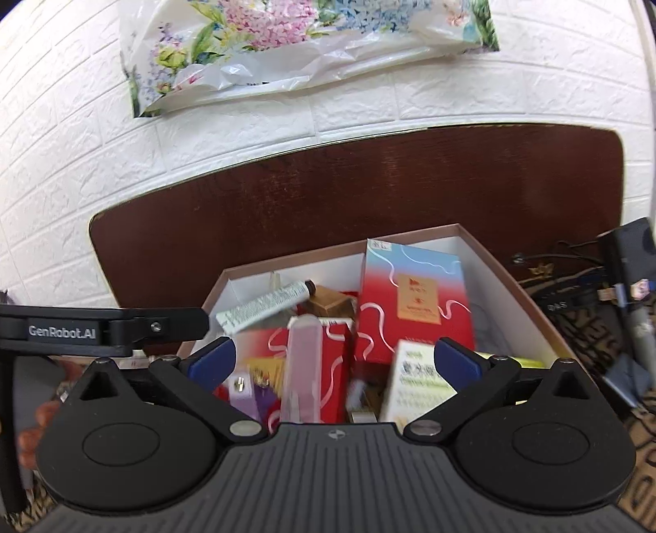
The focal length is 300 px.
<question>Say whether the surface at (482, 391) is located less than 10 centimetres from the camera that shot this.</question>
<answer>yes</answer>
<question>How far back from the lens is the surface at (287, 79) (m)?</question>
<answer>Looks like 0.299 metres.</answer>
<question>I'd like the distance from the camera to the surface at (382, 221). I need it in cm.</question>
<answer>It's 36.6 centimetres away.</answer>
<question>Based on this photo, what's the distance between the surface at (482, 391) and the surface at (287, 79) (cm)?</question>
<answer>The distance is about 34.8 centimetres.</answer>
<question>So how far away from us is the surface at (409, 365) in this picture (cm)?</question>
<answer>It's 19.6 centimetres away.</answer>
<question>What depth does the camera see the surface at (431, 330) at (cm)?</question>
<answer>Somewhere near 24.3 centimetres.</answer>
